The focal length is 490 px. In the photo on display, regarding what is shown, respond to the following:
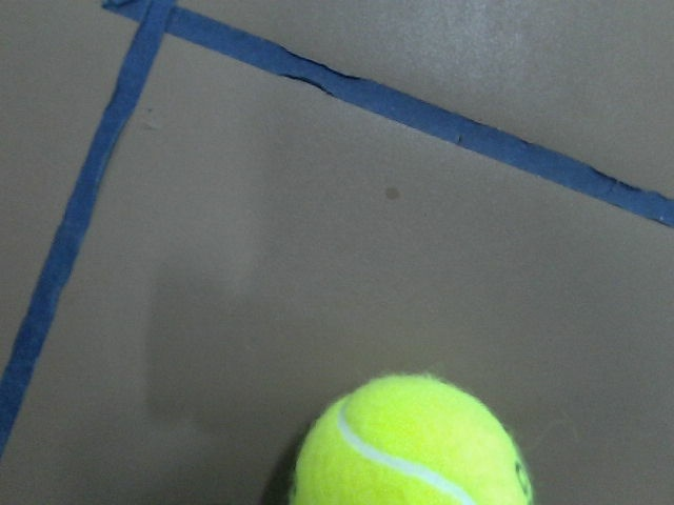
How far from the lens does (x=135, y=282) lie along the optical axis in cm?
17.0

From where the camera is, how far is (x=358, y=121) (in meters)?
0.169

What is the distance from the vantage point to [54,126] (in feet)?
0.550

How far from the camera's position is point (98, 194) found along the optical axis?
0.169m

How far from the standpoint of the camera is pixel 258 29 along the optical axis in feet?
0.550

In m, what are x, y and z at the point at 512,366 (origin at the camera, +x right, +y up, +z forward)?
(0.061, -0.041, 0.172)

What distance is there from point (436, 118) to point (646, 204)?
0.261 ft

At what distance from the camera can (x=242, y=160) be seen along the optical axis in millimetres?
169

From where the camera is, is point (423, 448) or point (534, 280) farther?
point (534, 280)

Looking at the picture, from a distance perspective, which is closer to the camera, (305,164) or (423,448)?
(423,448)

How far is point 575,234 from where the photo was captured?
17.1 cm

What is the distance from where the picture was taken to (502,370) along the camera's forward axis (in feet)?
0.564

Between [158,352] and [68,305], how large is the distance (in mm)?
35

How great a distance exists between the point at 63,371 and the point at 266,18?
14.2 cm

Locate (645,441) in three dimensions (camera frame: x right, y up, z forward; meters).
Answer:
(0.110, -0.068, 0.174)

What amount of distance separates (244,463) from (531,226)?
0.131 meters

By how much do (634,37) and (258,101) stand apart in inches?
5.22

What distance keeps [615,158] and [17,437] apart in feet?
0.760

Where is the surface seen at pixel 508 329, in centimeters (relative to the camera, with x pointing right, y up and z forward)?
(6.0, -2.8, 17.2)

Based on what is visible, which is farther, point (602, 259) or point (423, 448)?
point (602, 259)

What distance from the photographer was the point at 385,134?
16.9cm
